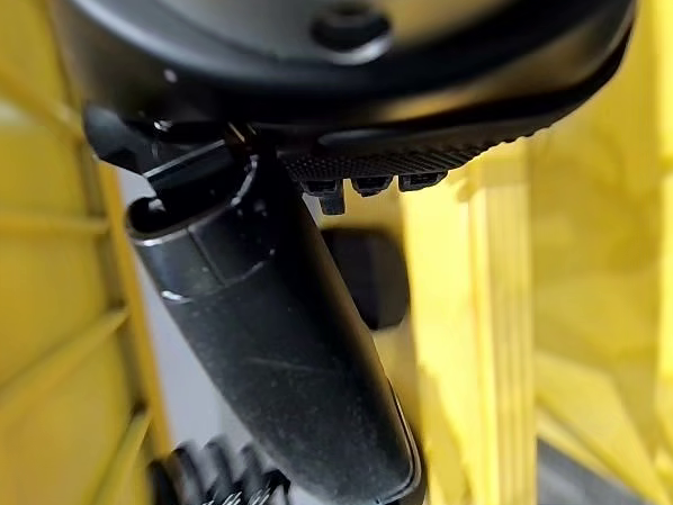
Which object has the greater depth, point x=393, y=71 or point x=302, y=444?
Point x=302, y=444
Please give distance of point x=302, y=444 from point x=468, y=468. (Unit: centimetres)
34.7 cm
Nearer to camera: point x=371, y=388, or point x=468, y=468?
Point x=371, y=388
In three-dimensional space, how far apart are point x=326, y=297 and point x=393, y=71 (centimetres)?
3.7 cm
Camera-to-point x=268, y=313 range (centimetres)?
5.5 cm
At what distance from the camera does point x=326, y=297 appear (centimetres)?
6.1 cm
